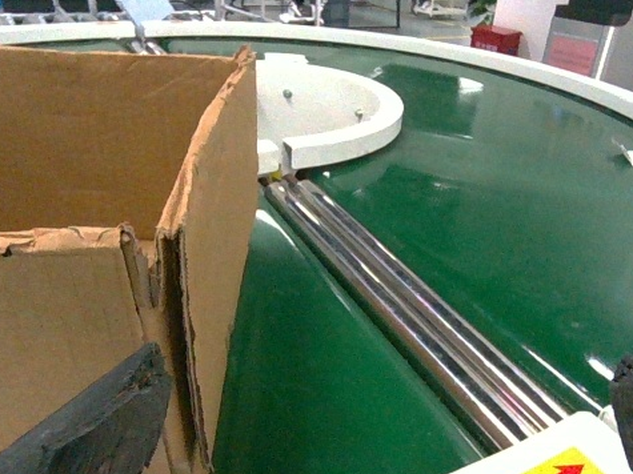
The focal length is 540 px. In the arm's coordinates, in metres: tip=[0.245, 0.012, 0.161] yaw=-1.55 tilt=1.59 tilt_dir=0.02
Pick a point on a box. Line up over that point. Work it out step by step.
Box: pixel (52, 313)
Spot straight below the gripper: below the picture
Error right in the picture ≈ -0.107 m
Error up in the picture ≈ 0.074 m
Picture right, in the arm's axes = (cos(yaw), sin(yaw)) = (cos(-1.55), sin(-1.55)) = (0.021, -1.000)
Picture up, in the arm's axes = (-sin(yaw), cos(yaw)) = (1.000, 0.021)
Move = error right · picture right + error up · picture up = -0.107 · (0.021, -1.000) + 0.074 · (1.000, 0.021) = (0.072, 0.109) m
New position = tip + move = (0.245, 0.012) + (0.072, 0.109) = (0.317, 0.121) m
Distance to move = √(0.072² + 0.109²) = 0.131 m
Lined up already (within 0.02 m)? 0.131 ≥ 0.02, so no
